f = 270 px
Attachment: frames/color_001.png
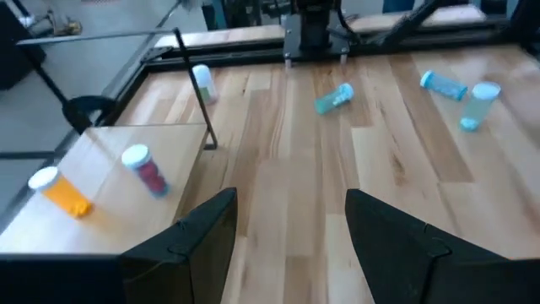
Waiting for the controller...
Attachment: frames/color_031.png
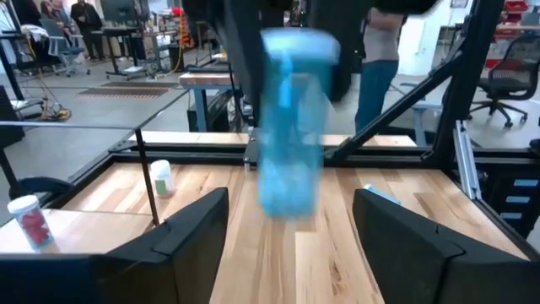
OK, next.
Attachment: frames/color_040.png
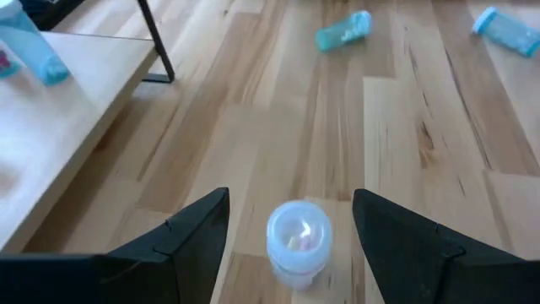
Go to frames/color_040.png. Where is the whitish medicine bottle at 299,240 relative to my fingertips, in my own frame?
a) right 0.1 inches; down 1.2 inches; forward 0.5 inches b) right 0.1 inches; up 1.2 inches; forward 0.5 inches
a) right 0.1 inches; down 1.2 inches; forward 0.5 inches
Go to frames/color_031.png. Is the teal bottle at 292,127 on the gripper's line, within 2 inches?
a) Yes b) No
a) Yes
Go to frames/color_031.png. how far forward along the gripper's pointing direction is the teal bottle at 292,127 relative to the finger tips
0.3 inches
